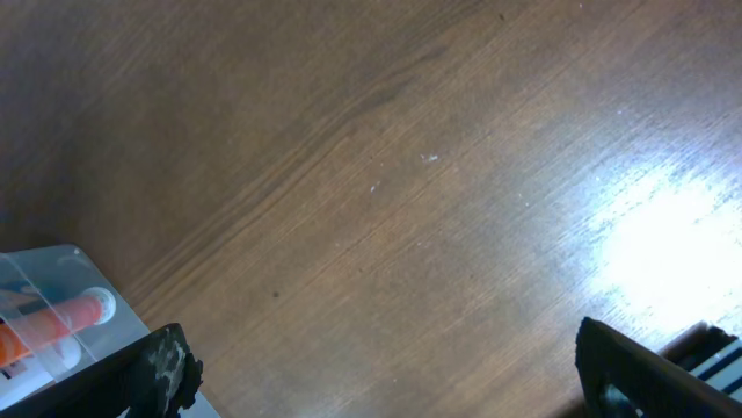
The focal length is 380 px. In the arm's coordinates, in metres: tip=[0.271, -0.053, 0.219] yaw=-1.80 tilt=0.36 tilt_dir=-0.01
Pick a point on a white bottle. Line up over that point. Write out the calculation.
White bottle: at (24, 376)
Spot straight below the gripper: (391, 228)
Offset right in the image ≈ -0.295 m
Offset up in the image ≈ -0.118 m
Image right, in the arm's axes = (cos(yaw), sin(yaw)) = (cos(-1.80), sin(-1.80)) = (-0.227, -0.974)
Image up, in the arm's axes = (-sin(yaw), cos(yaw)) = (0.974, -0.227)
Move = offset right · image right + offset up · image up = -0.295 · (-0.227, -0.974) + (-0.118) · (0.974, -0.227) = (-0.048, 0.314) m
Target = tip + move = (0.271, -0.053) + (-0.048, 0.314) = (0.223, 0.261) m
Length of the move = √((-0.048)² + 0.314²) = 0.318 m
Already lined up (within 0.02 m)? 0.318 ≥ 0.02, so no
